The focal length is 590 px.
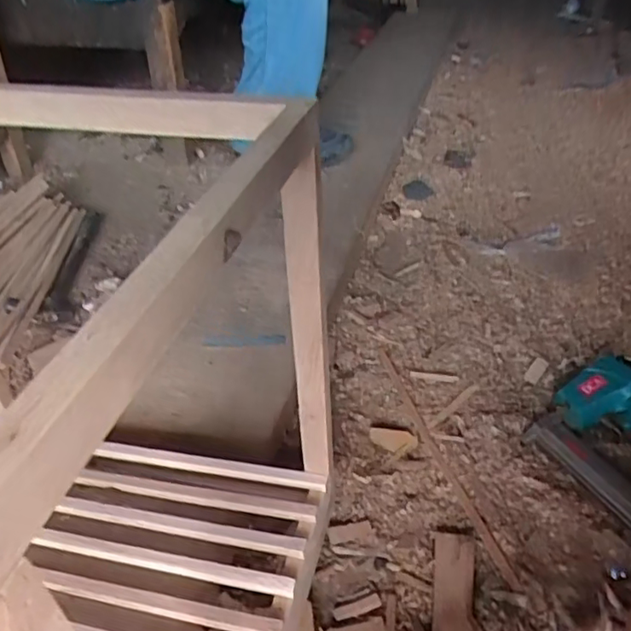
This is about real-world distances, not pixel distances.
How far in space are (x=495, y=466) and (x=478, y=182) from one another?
764 millimetres

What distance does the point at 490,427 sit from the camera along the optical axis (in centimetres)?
72.8

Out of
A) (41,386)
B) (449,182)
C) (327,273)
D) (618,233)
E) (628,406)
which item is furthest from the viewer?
(449,182)

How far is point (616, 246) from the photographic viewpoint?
3.453ft

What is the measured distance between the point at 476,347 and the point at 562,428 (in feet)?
0.599

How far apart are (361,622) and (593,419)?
14.54 inches

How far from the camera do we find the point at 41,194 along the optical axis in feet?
3.639

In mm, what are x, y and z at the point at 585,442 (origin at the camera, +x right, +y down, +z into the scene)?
(322, 151, 699)

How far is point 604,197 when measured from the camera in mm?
1205

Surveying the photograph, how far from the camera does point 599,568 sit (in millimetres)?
595

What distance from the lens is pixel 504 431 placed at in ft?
2.365

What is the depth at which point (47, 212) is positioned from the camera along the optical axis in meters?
1.061

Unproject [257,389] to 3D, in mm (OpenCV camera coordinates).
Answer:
(-71, 91, 721)

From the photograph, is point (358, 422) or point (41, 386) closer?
point (41, 386)

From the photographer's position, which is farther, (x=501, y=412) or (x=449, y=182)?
(x=449, y=182)

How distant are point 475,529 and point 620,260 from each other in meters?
0.631

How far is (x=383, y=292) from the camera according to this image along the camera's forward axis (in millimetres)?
962

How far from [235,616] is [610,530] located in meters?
0.408

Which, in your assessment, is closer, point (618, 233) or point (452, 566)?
point (452, 566)

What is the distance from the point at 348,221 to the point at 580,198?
0.507m

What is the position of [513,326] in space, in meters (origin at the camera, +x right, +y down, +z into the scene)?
(0.299, 0.016, 0.884)

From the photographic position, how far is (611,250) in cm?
104.0

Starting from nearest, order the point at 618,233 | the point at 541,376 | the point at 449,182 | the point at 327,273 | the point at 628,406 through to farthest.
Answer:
the point at 628,406 → the point at 541,376 → the point at 327,273 → the point at 618,233 → the point at 449,182
